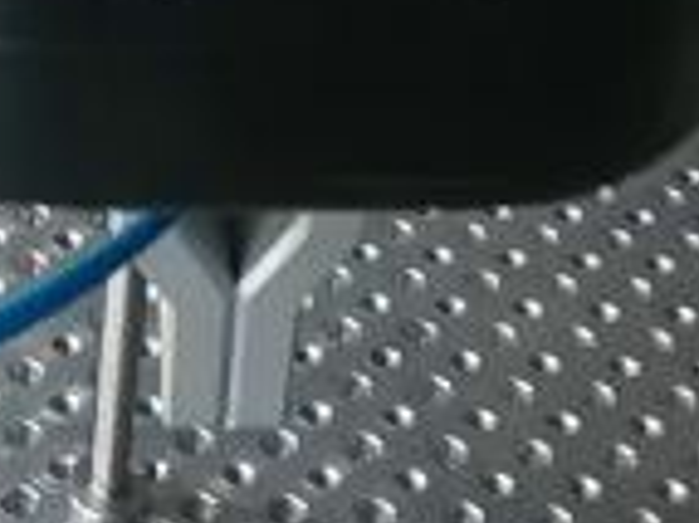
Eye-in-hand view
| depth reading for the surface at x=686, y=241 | 43.4 cm |
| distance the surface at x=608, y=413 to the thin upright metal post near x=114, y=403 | 13.2 cm |
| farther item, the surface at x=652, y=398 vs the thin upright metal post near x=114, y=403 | the surface at x=652, y=398 |
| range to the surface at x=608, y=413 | 37.3 cm |
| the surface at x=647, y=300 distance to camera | 40.8 cm |
